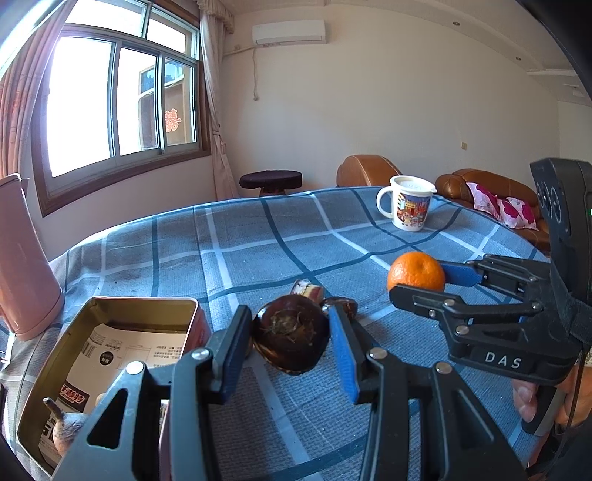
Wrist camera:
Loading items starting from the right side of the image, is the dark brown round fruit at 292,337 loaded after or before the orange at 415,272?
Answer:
after
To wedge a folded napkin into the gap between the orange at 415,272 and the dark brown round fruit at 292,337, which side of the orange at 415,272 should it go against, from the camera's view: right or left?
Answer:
left
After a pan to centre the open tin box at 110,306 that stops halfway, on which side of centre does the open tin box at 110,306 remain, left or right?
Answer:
left
